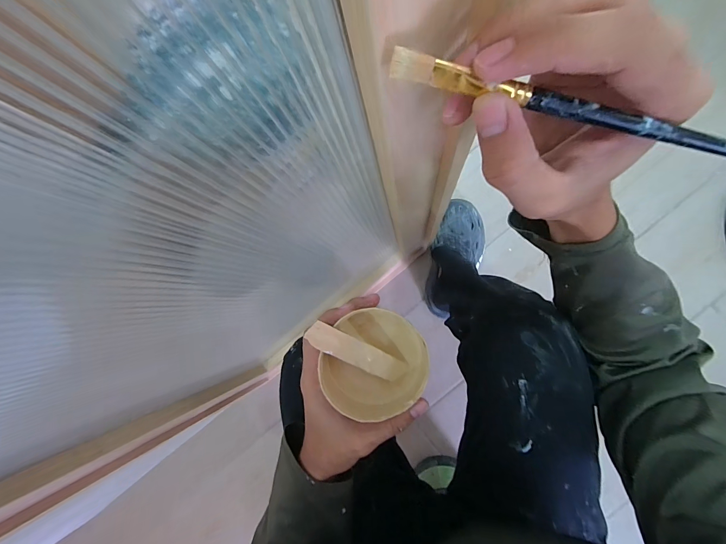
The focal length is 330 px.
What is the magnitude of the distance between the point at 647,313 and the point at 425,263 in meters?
0.526

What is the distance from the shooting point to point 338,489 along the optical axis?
1.005ft

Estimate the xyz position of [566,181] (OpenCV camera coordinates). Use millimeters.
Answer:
(86, -38, 140)

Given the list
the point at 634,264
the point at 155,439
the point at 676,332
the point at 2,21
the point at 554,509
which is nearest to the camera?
the point at 634,264

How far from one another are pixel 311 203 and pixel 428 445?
71.1 centimetres

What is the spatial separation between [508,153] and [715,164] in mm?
900

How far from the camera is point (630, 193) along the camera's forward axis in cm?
74.5

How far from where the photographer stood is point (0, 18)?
1.845 ft

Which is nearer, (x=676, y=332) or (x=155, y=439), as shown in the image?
(x=676, y=332)

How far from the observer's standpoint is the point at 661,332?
0.870ft

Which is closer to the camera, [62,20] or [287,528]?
[287,528]

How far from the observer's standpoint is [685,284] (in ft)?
2.336

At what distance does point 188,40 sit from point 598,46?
0.903 m

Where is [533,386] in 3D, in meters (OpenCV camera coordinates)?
(0.146, 0.098, 0.283)

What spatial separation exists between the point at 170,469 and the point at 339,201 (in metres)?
0.849

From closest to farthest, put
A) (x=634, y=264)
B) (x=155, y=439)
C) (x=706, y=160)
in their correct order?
(x=634, y=264) → (x=155, y=439) → (x=706, y=160)

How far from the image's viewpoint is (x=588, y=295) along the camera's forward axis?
261 mm

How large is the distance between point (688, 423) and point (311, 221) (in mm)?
882

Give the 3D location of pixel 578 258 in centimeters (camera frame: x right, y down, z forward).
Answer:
(15.1, -0.9, 23.3)

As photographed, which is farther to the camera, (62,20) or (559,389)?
(62,20)

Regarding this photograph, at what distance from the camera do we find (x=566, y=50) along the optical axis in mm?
102

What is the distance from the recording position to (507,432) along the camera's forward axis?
319 mm

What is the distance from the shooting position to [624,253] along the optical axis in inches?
8.65
